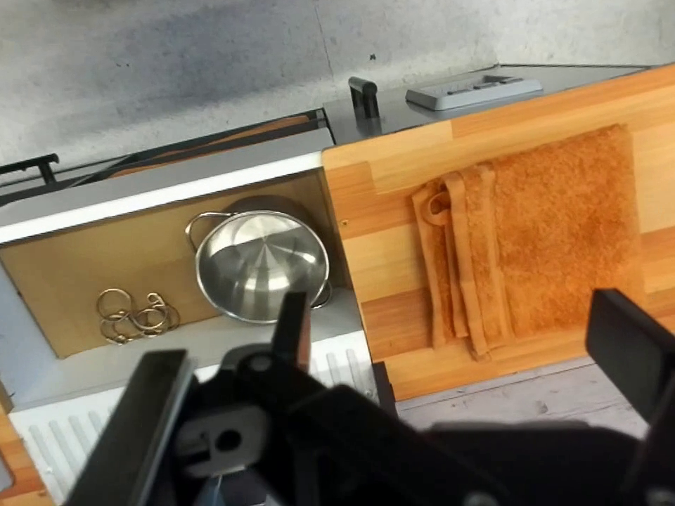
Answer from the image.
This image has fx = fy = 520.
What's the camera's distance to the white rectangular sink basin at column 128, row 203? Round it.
I'd estimate 44 centimetres.
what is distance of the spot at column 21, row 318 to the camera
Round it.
Roughly 52 centimetres.
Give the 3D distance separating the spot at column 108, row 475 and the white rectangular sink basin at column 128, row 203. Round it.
~39 centimetres
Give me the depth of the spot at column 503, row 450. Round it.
I'd estimate 8 centimetres.
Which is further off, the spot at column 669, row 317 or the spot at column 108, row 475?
The farther one is the spot at column 669, row 317.
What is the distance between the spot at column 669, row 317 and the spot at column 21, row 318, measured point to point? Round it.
About 62 centimetres apart.
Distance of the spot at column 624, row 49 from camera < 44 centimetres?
No
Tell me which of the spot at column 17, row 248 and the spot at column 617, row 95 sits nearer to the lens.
The spot at column 617, row 95 is nearer the lens.
